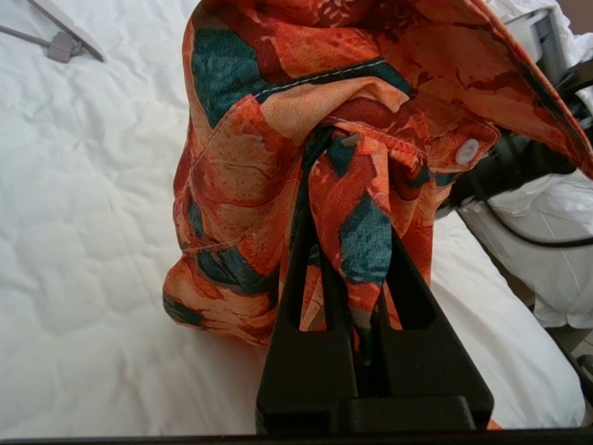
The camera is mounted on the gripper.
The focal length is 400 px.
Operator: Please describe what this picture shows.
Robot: A black gripper holds a bunched-up, patterned orange and teal piece of fabric with a white button above a white quilted surface.
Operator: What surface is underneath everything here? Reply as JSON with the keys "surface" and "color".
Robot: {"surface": "quilted fabric, like a bed cover or mattress pad", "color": "white"}
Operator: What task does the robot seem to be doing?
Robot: It seems to be picking up or handling a piece of clothing or cloth.
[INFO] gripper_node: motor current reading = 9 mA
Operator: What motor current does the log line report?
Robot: The log line reports a motor current of 9 mA.
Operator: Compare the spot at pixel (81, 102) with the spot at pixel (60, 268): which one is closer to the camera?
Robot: The spot at pixel (60, 268)
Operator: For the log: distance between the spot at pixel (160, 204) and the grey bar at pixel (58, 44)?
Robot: Approximately 375 millimeters
